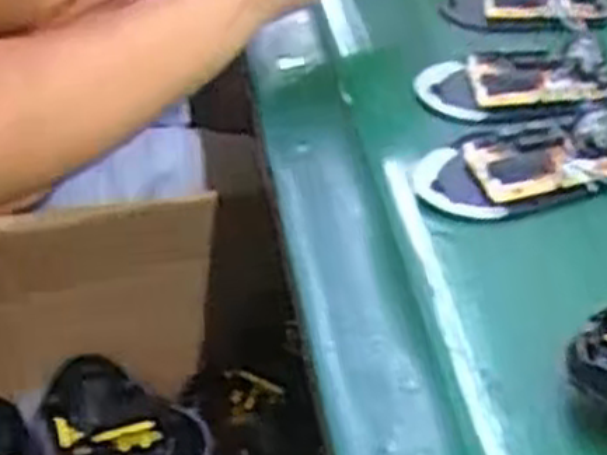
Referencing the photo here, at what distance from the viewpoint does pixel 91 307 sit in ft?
2.695

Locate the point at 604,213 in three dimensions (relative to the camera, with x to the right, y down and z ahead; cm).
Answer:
(14.8, -0.7, 53.1)

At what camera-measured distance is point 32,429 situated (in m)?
0.828

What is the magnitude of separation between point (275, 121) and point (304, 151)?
0.143 feet

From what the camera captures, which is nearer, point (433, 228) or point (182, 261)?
point (433, 228)

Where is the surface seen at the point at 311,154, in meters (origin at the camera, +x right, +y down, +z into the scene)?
(0.005, -0.039, 0.598)

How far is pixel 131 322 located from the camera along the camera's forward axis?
0.830 metres

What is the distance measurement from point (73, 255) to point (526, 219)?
0.380 m

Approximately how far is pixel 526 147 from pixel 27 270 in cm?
40.0

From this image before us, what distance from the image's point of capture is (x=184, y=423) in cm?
77.1

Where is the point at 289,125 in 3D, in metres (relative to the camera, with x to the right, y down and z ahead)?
(-0.007, -0.057, 0.625)

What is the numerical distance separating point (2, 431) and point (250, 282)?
0.215 meters

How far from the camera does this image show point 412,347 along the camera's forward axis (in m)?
0.467

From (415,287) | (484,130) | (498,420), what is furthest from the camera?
(484,130)

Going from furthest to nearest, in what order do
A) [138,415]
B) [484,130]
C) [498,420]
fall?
[138,415] → [484,130] → [498,420]

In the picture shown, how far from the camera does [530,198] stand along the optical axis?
21.15 inches

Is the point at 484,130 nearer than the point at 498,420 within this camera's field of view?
No

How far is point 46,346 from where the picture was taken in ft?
2.734

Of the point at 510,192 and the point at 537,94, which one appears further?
the point at 537,94

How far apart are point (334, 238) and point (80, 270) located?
32.4cm

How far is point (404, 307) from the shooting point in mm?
486

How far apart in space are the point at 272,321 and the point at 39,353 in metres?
0.170

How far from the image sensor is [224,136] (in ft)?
3.131
